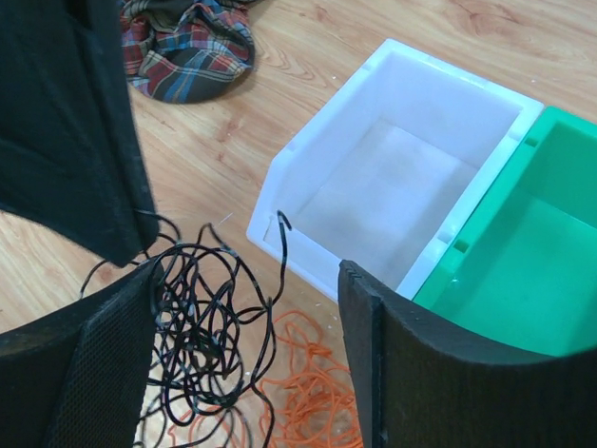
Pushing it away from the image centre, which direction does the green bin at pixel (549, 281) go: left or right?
right
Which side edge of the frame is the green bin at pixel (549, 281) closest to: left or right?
right
